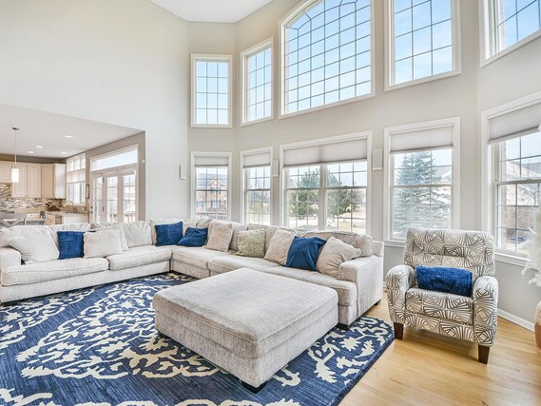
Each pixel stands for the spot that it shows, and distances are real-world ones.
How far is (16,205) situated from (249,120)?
7.92 m

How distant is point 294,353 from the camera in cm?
213

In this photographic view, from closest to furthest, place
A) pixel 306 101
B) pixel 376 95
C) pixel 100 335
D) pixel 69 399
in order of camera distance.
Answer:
pixel 69 399 → pixel 100 335 → pixel 376 95 → pixel 306 101

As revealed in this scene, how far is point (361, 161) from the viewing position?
442 centimetres

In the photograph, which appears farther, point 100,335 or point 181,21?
point 181,21

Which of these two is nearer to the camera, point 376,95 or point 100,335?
point 100,335

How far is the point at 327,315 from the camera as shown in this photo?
2564mm

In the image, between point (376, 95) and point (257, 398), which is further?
point (376, 95)

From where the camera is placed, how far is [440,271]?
2650 millimetres

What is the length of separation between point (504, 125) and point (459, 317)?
2.19 metres

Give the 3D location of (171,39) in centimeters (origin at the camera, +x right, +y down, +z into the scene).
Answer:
(-206, -339, 583)

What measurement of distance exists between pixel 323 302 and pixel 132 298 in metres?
2.43

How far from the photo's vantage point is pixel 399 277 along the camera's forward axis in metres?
2.59

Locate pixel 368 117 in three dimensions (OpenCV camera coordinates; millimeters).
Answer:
(1473, -1288, 4318)

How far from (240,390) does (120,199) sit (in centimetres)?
560

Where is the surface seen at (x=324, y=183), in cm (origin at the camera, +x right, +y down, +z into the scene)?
(92, -34, 485)

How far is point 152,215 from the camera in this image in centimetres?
559

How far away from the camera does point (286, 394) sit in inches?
72.4

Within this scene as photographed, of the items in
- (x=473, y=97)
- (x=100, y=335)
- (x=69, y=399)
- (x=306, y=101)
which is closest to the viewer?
(x=69, y=399)

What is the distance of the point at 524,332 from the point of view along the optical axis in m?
2.80

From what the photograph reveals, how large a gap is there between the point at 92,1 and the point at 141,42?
2.97 feet

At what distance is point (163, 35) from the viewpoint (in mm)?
5694

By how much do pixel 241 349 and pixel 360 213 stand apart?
317 centimetres
